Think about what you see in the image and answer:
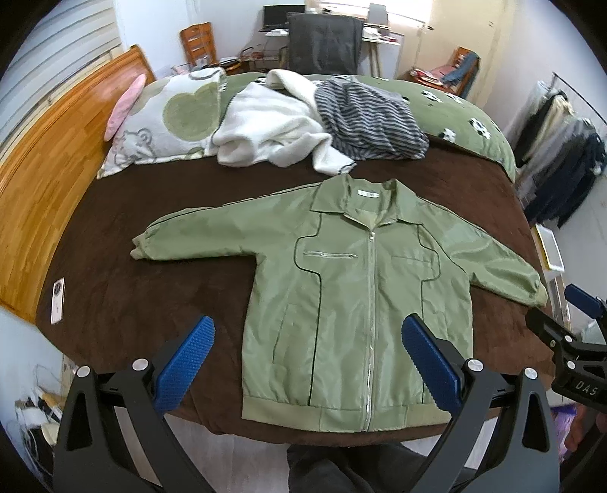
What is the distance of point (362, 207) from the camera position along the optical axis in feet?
2.08

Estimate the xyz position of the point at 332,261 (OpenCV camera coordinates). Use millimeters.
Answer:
(63, 23, 549)

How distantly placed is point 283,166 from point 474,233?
25.14 inches

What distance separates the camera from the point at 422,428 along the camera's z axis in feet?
1.13

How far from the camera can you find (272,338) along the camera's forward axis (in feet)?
1.49

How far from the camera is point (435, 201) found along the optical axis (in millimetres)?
662

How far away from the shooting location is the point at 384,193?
65.4cm

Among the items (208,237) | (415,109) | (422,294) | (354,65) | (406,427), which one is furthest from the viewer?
(354,65)

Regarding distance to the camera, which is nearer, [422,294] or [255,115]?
[422,294]

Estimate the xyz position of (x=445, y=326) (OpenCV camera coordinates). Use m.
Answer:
(0.327, 0.176, 0.456)

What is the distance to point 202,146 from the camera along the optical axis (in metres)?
0.73

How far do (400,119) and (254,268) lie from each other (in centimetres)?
66.7

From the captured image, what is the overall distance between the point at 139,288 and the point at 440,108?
50.38 inches

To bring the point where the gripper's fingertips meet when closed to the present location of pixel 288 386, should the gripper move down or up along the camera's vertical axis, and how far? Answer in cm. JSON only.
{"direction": "down", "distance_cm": 22.5}

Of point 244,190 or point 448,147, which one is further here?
point 448,147

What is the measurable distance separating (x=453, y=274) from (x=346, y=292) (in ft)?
0.96

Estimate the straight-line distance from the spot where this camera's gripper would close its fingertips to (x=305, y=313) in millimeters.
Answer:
368

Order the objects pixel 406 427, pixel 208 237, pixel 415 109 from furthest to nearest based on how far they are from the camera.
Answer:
1. pixel 415 109
2. pixel 208 237
3. pixel 406 427

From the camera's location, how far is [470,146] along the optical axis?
0.75m

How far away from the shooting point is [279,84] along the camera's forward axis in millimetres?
708

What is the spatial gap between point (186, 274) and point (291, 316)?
0.28m

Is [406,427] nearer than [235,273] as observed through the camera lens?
Yes

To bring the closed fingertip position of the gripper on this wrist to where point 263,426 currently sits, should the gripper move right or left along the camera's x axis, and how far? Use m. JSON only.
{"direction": "left", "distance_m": 0.085}

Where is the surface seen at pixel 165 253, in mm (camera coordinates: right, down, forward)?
(-364, 6, 532)

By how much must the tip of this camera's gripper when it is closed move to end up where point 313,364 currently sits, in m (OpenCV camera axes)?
(0.017, 0.186, 0.291)

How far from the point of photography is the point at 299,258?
21.58 inches

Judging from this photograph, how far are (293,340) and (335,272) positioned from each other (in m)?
0.18
